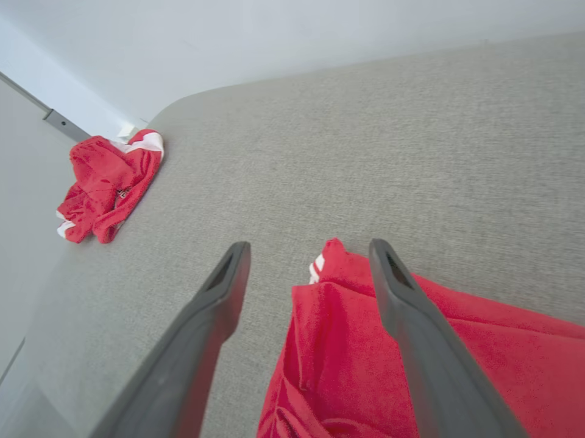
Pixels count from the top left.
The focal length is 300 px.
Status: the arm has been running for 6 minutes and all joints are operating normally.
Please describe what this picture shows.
The picture shows two dark gripper fingers above a grey surface, with a crumpled piece of red fabric near them and another red and white piece of fabric farther away at the upper left.
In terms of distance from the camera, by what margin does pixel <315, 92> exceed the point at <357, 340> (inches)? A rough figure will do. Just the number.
8
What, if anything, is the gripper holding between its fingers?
The gripper does not appear to be holding anything between its fingers.
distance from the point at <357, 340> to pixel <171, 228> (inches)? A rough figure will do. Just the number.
10
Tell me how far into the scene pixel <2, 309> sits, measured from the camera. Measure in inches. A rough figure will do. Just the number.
35
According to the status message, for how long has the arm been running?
The arm has been running for 6 minutes.
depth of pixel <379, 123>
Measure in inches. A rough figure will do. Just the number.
10
